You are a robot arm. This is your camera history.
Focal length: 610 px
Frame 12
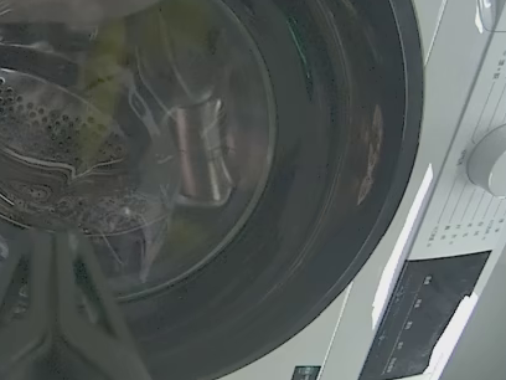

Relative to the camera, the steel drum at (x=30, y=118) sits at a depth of 47.5cm.
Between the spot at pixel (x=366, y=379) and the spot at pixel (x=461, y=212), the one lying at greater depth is the spot at pixel (x=366, y=379).
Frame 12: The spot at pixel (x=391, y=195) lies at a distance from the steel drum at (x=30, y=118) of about 27.7cm.
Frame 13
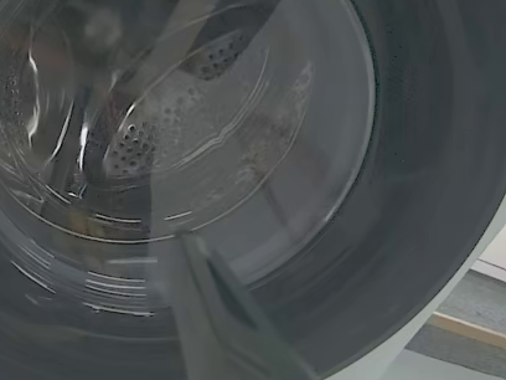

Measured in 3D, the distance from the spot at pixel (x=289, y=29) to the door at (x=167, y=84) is 9.3cm.
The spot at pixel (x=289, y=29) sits 44.8cm from the camera.
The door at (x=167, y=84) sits 46.5cm from the camera.
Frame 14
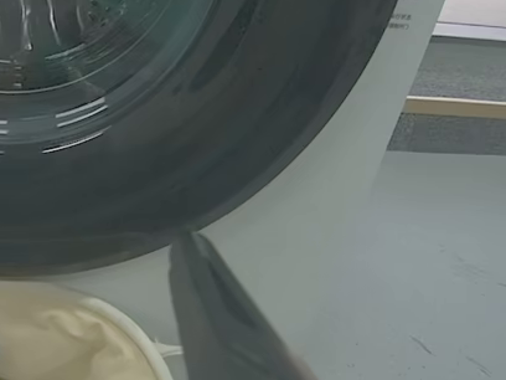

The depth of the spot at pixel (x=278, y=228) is 52.7cm.
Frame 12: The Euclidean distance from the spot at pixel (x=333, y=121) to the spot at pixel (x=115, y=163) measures 16.9cm.
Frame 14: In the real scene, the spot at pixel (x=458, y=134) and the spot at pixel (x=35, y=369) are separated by 106.4cm, point to point.
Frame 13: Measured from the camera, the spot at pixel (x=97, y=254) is 50.7cm away.
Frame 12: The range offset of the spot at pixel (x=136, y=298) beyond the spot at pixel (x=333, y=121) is 7.5cm.
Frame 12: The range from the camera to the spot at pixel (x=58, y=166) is 49.8cm.
